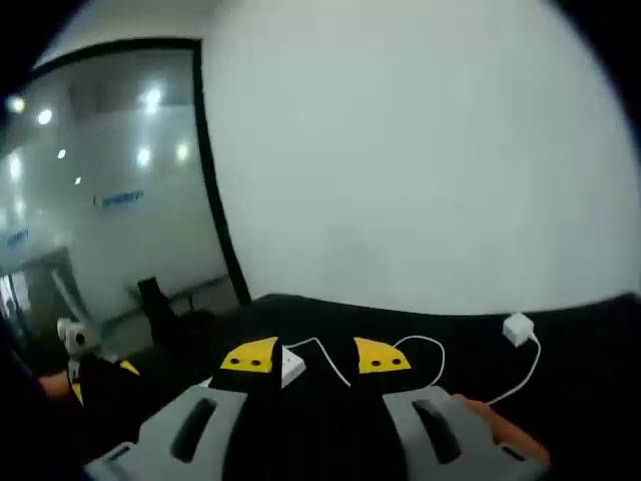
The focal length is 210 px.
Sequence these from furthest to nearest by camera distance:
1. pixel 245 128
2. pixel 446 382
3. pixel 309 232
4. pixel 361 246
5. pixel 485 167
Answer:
pixel 245 128 → pixel 309 232 → pixel 361 246 → pixel 485 167 → pixel 446 382

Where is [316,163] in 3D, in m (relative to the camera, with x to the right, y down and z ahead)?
(-0.006, -0.187, 0.490)

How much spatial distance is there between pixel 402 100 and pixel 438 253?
304 millimetres

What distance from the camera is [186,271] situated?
0.75 m

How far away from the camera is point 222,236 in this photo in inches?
34.38

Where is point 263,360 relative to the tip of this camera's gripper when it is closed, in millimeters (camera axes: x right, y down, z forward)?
(-35, -4, -49)

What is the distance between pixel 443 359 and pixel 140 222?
1002 millimetres

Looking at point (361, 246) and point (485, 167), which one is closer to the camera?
point (485, 167)

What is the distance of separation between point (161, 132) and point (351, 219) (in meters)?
0.91

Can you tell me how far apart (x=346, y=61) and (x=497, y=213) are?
44.9 cm

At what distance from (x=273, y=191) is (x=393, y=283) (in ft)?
1.39

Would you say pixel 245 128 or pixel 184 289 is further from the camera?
pixel 184 289

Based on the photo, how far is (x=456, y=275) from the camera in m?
0.35

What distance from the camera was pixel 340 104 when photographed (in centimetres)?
40.2

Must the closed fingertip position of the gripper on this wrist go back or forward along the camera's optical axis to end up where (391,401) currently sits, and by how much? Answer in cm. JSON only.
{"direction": "back", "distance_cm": 7.5}

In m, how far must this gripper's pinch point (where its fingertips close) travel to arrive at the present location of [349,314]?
0.39

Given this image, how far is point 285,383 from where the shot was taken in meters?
0.28

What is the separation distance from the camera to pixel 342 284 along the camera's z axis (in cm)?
54.8

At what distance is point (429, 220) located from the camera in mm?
361

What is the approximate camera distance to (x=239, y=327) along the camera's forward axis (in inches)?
20.93

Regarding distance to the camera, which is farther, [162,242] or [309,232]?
[162,242]

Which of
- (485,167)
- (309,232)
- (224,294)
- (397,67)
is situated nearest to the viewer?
(485,167)

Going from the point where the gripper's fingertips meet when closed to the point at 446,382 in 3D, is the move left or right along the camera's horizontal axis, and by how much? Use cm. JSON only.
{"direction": "right", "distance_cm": 16.6}

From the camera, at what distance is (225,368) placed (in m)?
0.07

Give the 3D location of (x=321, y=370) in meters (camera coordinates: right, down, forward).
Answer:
(0.003, 0.222, 0.316)

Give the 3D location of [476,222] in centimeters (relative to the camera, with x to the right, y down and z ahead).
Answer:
(27.8, -3.2, 29.9)

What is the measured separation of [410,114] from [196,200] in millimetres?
857
